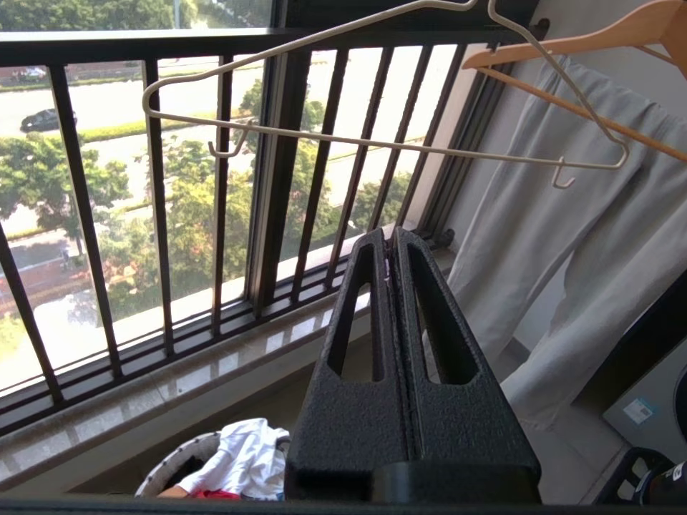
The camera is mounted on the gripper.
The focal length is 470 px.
The spot at pixel (627,317) lies at roughly 0.837 metres from the camera.
The range from the camera to the spot at pixel (184,476) is 1.029 metres.
From the viewpoint of this photo, the spot at pixel (647,237) is 0.816 metres away.
